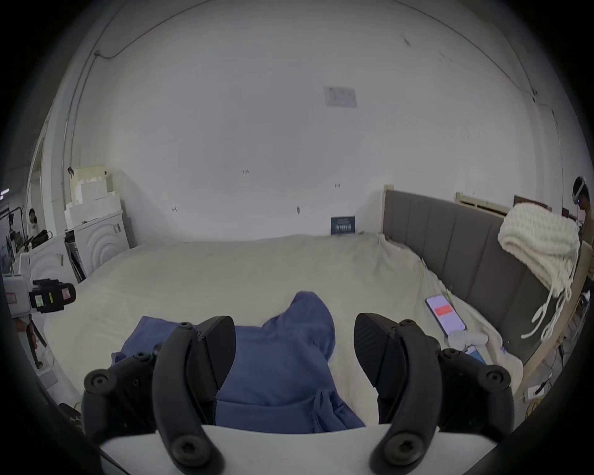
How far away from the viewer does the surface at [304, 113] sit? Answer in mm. 972 mm
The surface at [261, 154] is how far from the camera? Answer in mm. 1061 mm
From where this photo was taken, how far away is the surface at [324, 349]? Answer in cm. 35.4 cm
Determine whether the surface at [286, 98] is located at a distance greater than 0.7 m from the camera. yes
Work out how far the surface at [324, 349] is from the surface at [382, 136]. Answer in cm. 128.7 cm
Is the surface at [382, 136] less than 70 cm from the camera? no
